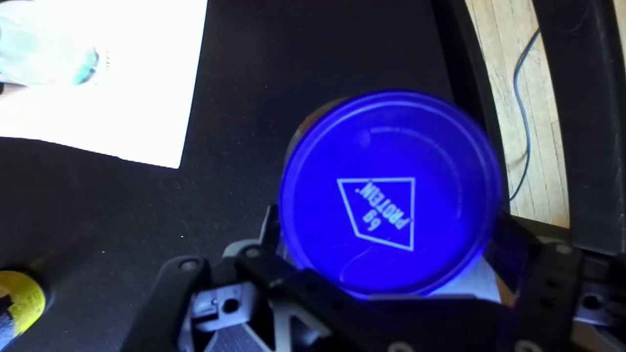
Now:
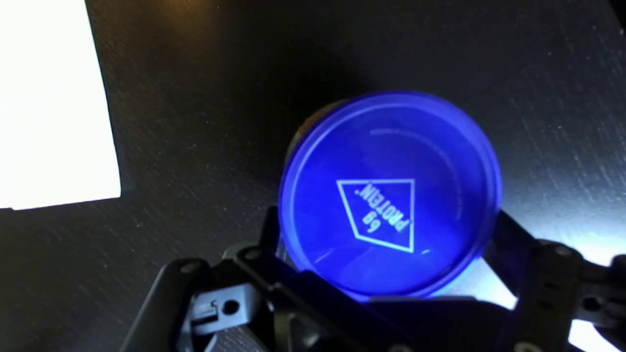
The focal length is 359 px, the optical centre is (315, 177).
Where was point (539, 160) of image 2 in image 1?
hidden
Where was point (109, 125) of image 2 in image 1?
[185, 127]
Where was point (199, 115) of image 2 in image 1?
[235, 137]
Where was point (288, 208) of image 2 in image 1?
moved
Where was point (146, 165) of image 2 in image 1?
[196, 154]
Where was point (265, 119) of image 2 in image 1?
[270, 150]
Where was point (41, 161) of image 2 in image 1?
[139, 135]
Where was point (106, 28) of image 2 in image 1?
[203, 77]
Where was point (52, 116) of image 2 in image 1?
[156, 113]
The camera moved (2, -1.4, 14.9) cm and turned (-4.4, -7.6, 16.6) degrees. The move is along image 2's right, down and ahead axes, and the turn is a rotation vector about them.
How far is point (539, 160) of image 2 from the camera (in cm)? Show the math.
Match in image 1: hidden, so can't triangulate
Estimated depth ≈ 21.6 cm
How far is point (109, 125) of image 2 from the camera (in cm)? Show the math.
Match in image 1: (185, 127)
Lens distortion: small
With the camera's turn undone = (185, 127) rotated by (4.4, 7.6, -16.6) degrees = (223, 133)
Shift in x = 223 - 109 = 114 px
Pixels from centre = 223 - 315 = -92 px
Depth = (focal length × move right - pixels from centre × move ahead) / shift = (359 × 2 - (-92) × 14.9) / 114 = (718 - (-1370.8)) / 114 = 2088.8 / 114 = 18.3 cm
